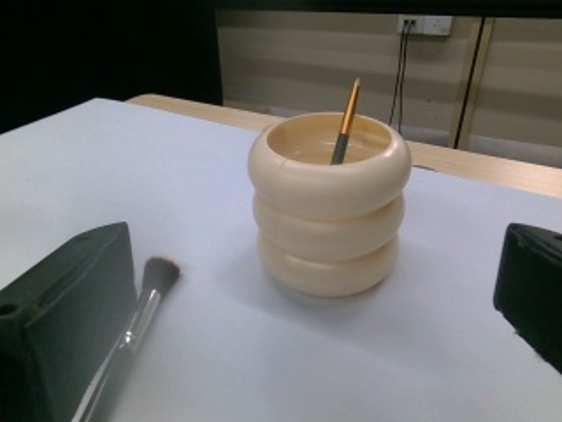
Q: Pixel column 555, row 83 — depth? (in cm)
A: The depth is 122 centimeters.
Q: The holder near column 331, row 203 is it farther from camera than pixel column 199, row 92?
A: no
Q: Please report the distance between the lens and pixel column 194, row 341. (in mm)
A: Its depth is about 237 millimeters.
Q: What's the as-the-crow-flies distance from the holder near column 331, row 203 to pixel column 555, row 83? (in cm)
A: My estimate is 139 centimeters.
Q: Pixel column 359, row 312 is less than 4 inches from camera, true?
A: no
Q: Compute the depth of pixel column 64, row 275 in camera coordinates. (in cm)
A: It's 7 centimeters away.
